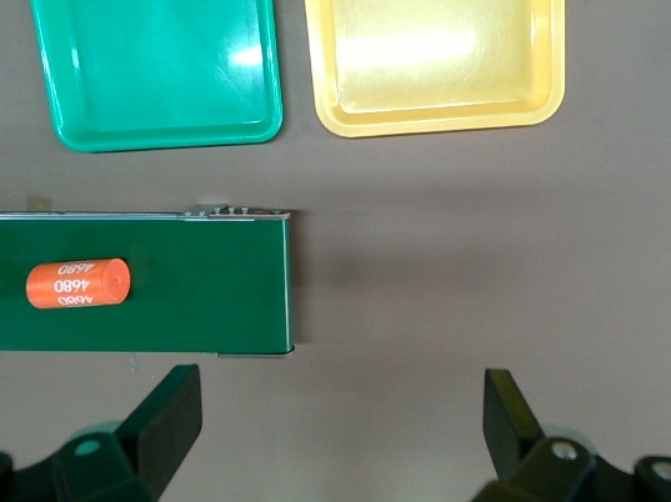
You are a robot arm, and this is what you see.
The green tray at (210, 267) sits 38.2 cm from the gripper's fingertips.
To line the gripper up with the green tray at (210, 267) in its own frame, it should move 16.3 cm to the left and 4.7 cm down.
